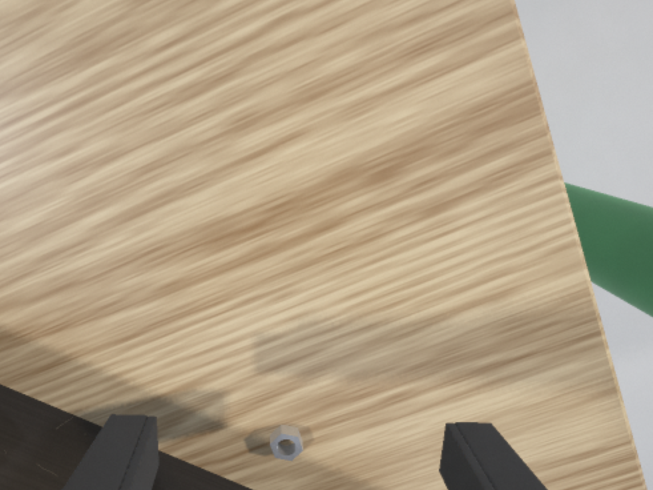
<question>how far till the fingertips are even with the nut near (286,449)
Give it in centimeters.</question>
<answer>approximately 3.8 centimeters</answer>
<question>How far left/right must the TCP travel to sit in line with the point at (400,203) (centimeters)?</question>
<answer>right by 3.0 centimeters</answer>
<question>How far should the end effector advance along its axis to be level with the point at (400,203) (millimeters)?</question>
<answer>approximately 39 millimeters</answer>
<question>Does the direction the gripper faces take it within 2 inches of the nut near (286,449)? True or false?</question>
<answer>true</answer>
